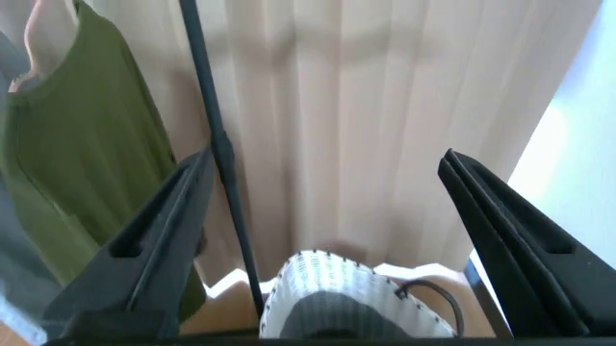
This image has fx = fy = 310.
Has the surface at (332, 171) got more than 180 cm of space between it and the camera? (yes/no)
no
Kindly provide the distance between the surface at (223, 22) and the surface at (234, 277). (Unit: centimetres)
87.6 cm
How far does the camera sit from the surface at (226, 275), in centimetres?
Depth: 112.9 cm.
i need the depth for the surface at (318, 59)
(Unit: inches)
It's 24.6 in away.
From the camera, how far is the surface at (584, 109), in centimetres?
68.3 cm, roughly.
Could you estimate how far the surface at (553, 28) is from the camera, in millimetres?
Somewhere near 598 mm.
